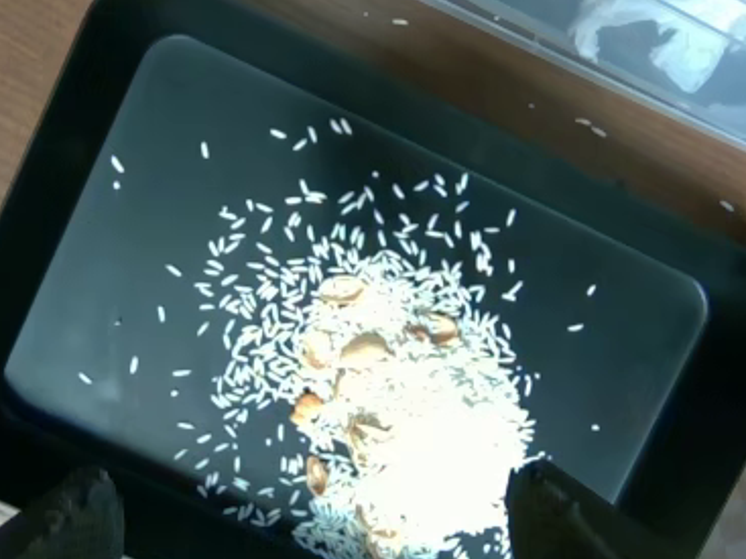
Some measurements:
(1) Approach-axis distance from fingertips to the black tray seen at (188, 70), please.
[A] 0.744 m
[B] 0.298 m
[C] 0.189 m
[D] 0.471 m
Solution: [C] 0.189 m
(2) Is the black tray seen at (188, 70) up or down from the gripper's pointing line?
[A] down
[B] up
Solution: [B] up
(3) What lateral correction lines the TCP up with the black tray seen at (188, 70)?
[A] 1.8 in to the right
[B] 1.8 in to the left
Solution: [B] 1.8 in to the left
